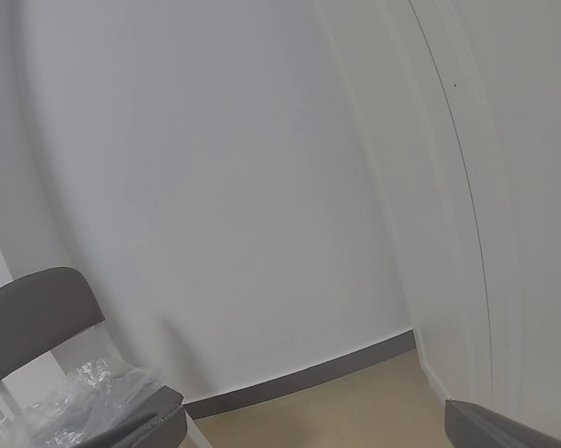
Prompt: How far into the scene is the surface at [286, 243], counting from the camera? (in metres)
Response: 0.917 m.

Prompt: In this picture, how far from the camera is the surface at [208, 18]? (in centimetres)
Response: 82.6 cm.

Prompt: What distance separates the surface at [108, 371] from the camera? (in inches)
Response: 21.8 in.

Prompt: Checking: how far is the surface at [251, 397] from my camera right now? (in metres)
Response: 0.991 m.

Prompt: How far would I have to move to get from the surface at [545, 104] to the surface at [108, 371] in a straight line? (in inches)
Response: 33.0 in.

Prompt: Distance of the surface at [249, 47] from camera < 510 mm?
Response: No.

